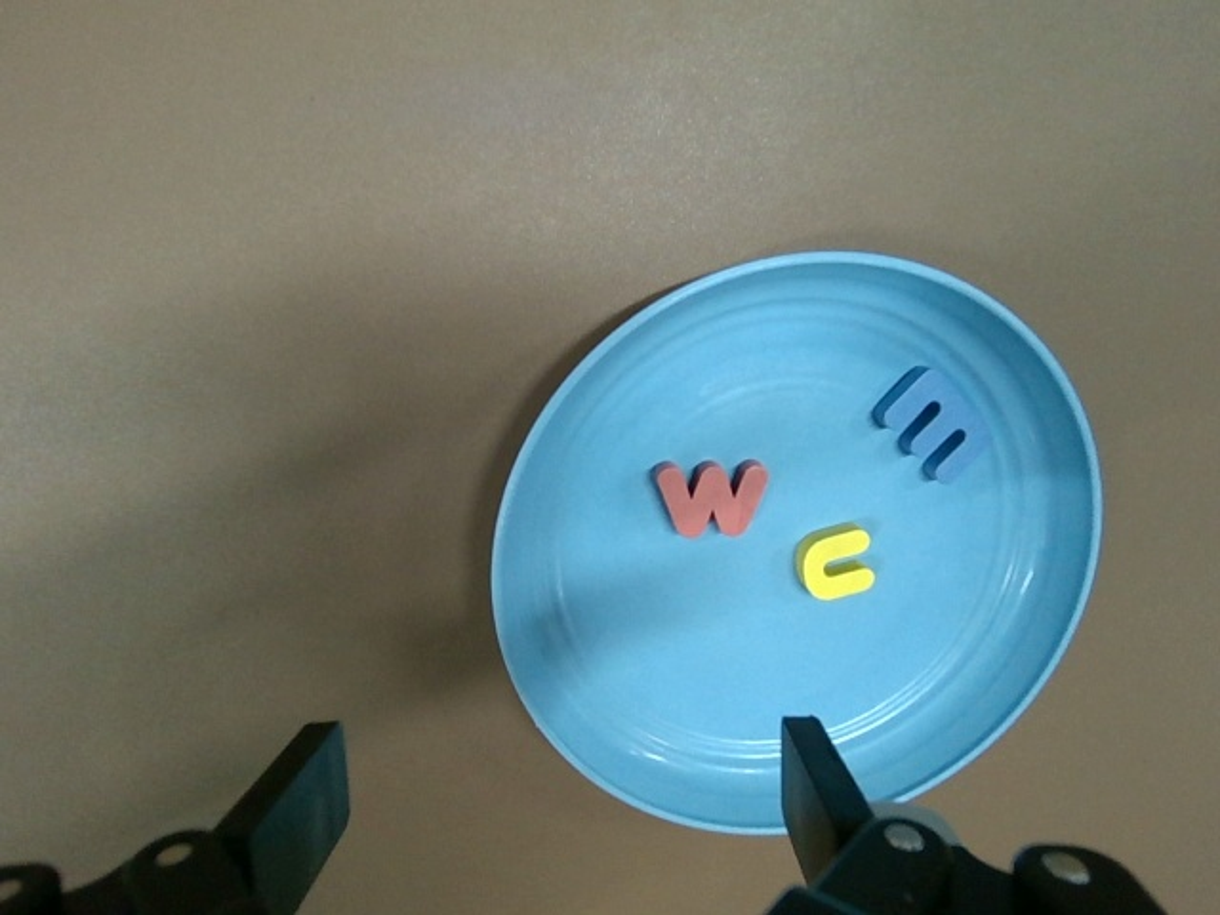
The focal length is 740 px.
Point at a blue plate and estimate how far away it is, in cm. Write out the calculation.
Position in the image: (630, 753)
Opposite edges: (494, 618), (1096, 463)
Span in the image = √((1096 − 494)² + (618 − 463)²) = 622 px
Actual span ≈ 19.3 cm
Distance from the camera = focal length × actual span / span in the image = 740 × 19.3 / 622 = 23.0 cm
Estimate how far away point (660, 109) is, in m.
0.213
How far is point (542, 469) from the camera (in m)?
0.218
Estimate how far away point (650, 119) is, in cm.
21.3
